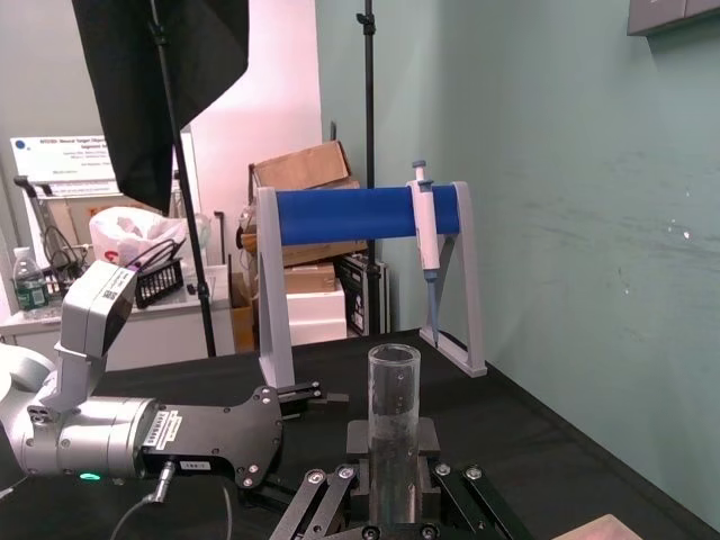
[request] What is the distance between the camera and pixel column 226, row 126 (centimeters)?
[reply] 251.8 centimeters
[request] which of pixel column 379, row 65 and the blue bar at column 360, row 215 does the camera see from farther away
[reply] pixel column 379, row 65
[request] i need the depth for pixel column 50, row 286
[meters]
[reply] 1.244 meters
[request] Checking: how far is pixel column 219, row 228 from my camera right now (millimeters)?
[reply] 2626 millimeters
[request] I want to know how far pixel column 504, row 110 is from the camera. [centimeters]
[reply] 101.3 centimeters
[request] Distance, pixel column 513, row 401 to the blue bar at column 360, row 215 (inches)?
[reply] 12.5 inches
